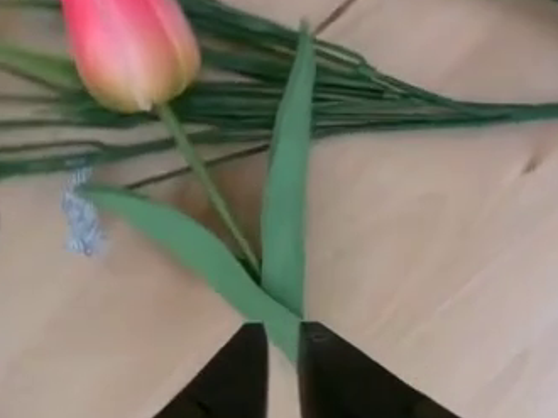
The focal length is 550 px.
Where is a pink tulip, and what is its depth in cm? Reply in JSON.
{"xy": [127, 26], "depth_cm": 15.4}
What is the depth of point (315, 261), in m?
0.205
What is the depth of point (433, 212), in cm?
20.3
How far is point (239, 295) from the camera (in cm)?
20.0
